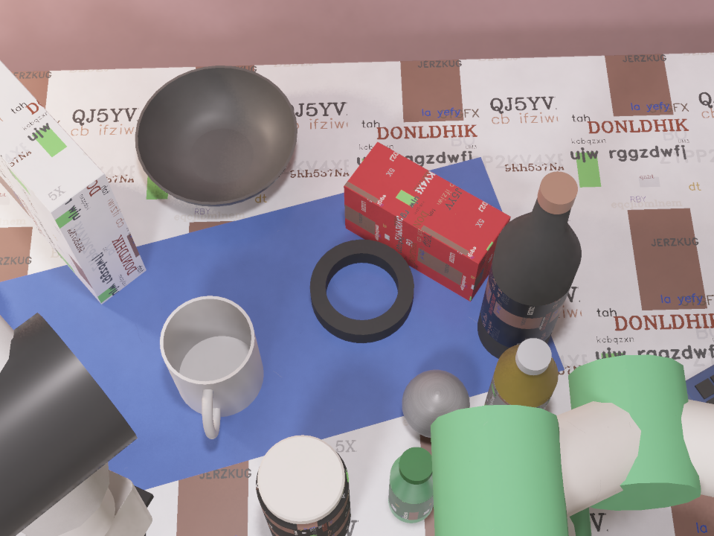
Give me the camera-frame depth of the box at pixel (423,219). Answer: 1101mm
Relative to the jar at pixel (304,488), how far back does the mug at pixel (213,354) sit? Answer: 209mm
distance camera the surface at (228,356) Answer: 1139mm
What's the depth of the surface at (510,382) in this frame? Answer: 995mm
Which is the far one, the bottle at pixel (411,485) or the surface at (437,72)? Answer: the surface at (437,72)
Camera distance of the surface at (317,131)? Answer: 1258mm
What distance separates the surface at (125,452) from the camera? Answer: 1102mm
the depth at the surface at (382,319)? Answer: 1133mm
